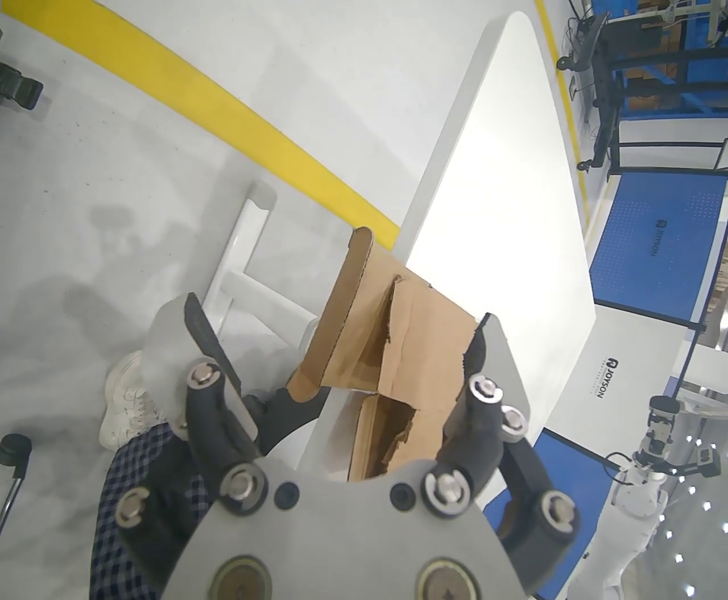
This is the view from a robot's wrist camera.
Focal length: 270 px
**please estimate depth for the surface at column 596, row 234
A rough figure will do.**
The image puts the surface at column 596, row 234 at a depth of 290 cm.

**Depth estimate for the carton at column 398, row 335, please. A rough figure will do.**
From the viewpoint of this photo, the carton at column 398, row 335 is 15 cm away.

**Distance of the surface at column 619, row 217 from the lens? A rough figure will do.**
The distance between the lens and the surface at column 619, row 217 is 278 cm.

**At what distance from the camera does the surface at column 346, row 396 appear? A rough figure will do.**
Relative to the camera, the surface at column 346, row 396 sits at a depth of 16 cm.

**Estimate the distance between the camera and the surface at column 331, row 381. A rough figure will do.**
The surface at column 331, row 381 has a depth from the camera of 14 cm.

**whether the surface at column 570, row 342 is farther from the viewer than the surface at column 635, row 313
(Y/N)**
N

